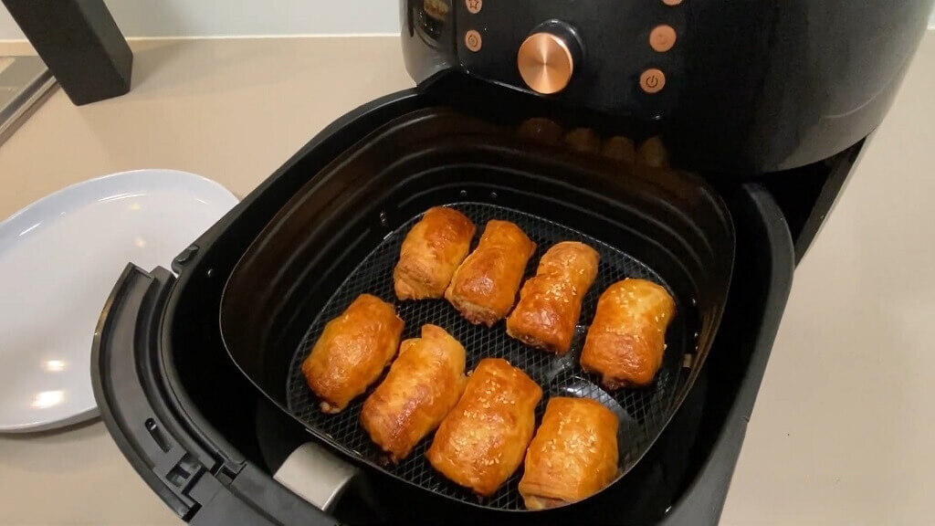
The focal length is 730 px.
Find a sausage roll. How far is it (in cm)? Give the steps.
Location: (488, 427)
Edge pixels: (460, 484), (516, 368)
Size in pixels = √((516 − 460)² + (484 − 368)²) = 129 px
True size ≈ 6.2 cm
Depth = focal length × true size ÷ size in pixels = 730 × 6.2 ÷ 129 = 35.1 cm
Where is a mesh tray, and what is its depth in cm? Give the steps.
Location: (494, 343)
Edge pixels: (292, 363), (685, 349)
Size in pixels = √((685 − 292)² + (363 − 349)²) = 393 px
True size ≈ 20.9 cm
Depth = focal length × true size ÷ size in pixels = 730 × 20.9 ÷ 393 = 38.8 cm
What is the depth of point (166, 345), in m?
0.305
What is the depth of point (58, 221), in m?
0.484
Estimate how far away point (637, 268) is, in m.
0.419
